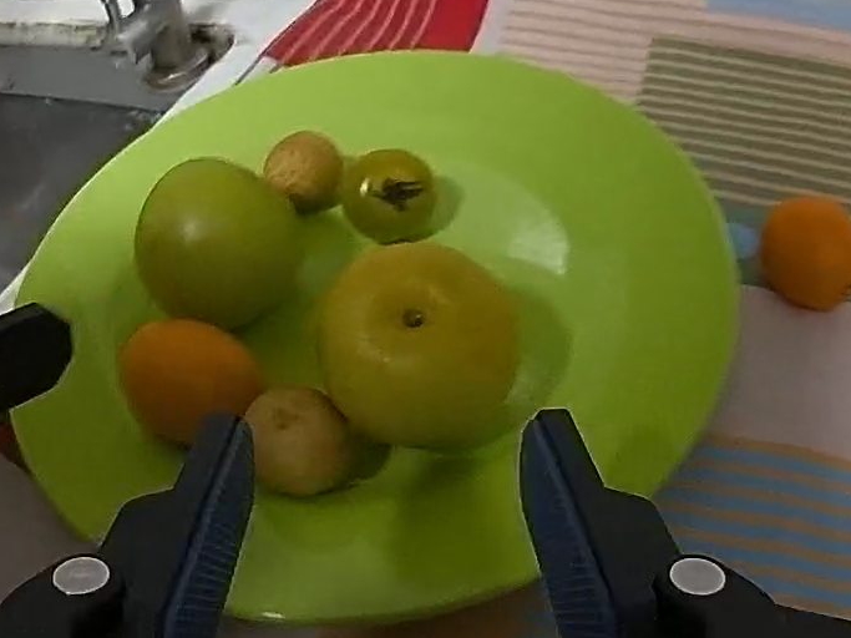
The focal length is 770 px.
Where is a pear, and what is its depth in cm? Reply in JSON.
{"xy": [420, 345], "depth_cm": 16.5}
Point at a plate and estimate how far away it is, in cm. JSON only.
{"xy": [626, 190], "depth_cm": 23.6}
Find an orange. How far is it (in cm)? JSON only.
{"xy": [192, 379], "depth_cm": 18.8}
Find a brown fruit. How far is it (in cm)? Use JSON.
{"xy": [298, 441], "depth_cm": 17.3}
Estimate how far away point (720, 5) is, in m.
0.32
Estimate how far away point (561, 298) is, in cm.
21.8
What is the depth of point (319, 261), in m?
0.25
